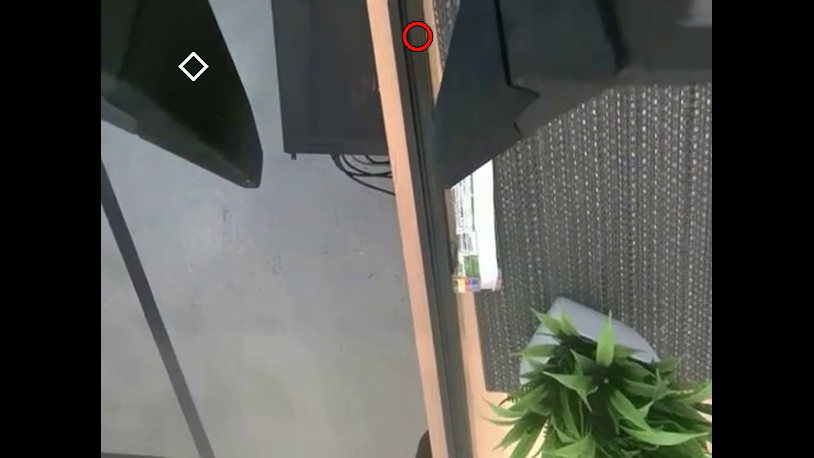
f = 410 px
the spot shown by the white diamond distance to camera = 0.075 metres
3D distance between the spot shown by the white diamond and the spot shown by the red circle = 0.229 metres
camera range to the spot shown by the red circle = 0.276 metres
